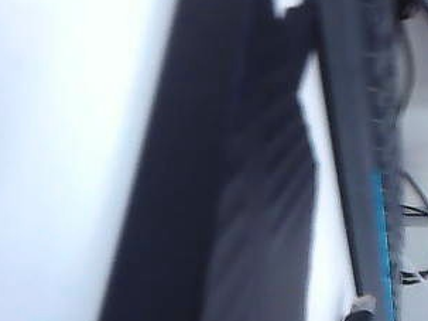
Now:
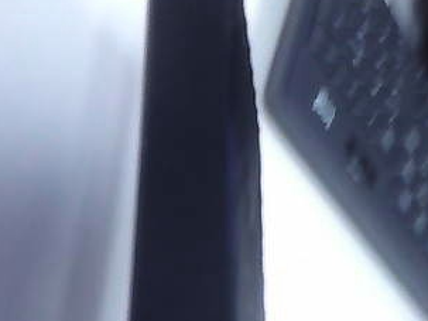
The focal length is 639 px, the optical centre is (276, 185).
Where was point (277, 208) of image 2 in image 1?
out of view
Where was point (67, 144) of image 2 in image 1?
out of view
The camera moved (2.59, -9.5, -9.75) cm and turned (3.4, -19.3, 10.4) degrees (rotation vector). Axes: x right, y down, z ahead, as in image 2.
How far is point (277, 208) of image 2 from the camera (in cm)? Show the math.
Same point in image 1: out of view, so can't triangulate
Estimated depth ≈ 24.2 cm
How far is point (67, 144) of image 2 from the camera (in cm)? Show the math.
Same point in image 1: out of view, so can't triangulate
Estimated depth ≈ 16.2 cm
